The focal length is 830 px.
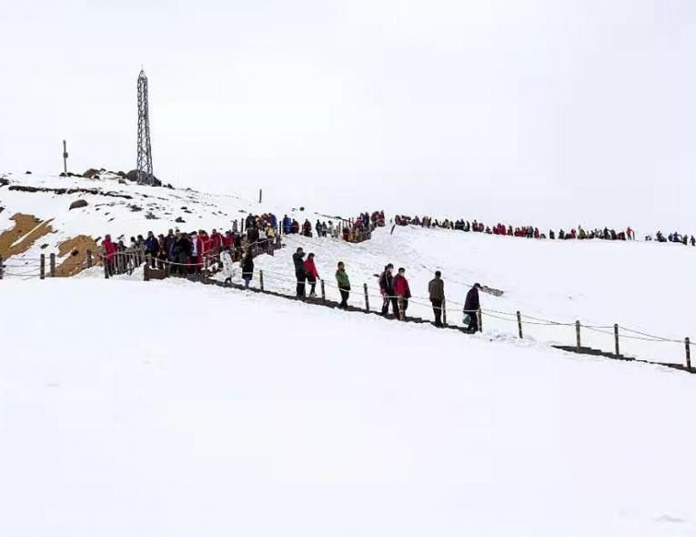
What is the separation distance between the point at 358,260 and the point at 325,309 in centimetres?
1353

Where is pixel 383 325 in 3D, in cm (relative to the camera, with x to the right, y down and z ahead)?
(99, 158, 2310)

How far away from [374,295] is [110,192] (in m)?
30.8

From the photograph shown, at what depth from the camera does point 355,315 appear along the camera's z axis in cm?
2487

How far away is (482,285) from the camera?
126ft

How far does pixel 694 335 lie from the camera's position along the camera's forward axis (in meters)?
32.5

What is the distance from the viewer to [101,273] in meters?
35.0

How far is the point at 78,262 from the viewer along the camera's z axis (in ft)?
132

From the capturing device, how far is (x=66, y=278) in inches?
1171

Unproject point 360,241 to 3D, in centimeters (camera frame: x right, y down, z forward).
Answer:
(70, -143, 4503)

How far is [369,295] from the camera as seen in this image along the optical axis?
104 ft

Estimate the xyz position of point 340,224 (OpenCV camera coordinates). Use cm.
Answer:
(-44, -280, 5337)

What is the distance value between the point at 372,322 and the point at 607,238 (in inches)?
1435

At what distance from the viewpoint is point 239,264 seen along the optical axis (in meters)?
31.9

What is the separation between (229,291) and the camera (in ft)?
91.6

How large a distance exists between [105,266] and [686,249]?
121 ft
